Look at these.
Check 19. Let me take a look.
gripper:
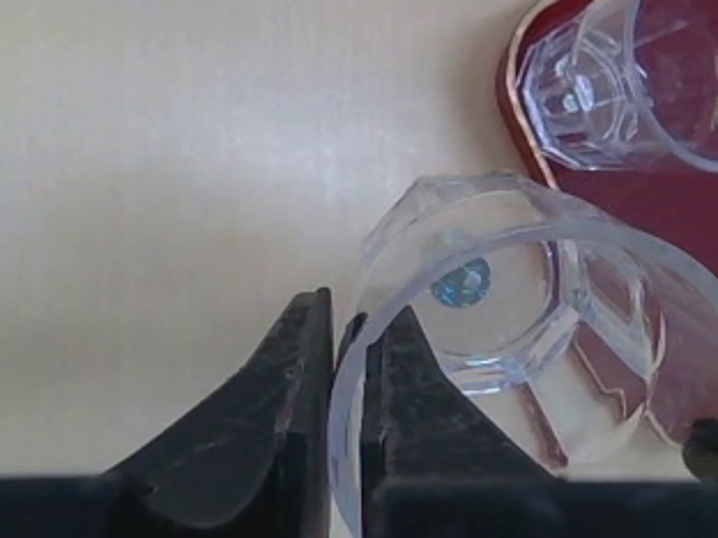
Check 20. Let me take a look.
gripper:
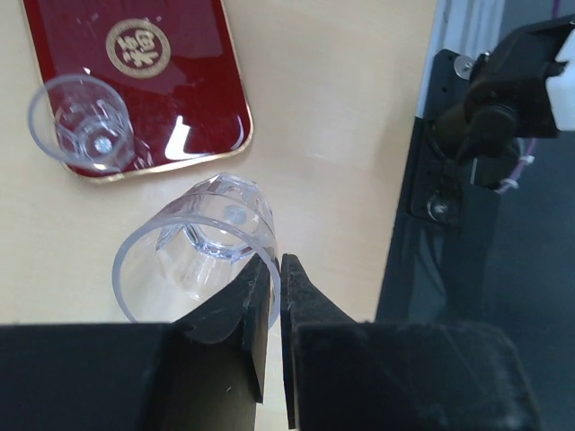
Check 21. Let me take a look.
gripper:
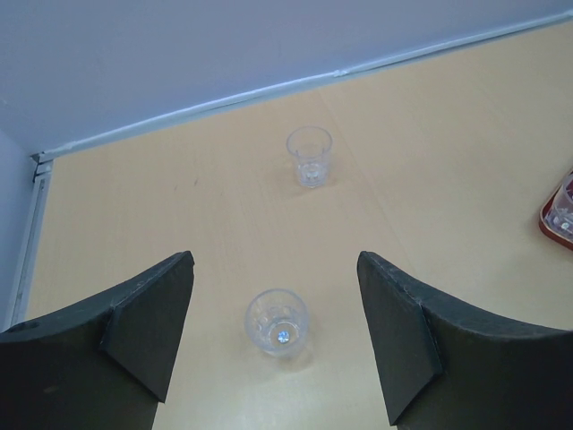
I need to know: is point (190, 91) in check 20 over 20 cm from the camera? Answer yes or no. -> yes
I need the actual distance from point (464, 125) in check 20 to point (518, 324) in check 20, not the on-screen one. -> 24.8 cm
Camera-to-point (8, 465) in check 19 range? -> 24.2 cm
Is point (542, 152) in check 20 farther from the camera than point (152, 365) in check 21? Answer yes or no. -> yes
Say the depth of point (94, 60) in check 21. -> 56.6 cm
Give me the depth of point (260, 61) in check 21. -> 64.2 cm
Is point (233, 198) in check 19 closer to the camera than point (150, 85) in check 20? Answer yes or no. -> yes
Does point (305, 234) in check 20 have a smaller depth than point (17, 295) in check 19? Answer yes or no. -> no
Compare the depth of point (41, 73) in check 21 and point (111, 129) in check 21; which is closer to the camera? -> point (41, 73) in check 21
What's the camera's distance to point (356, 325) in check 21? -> 40.5 cm
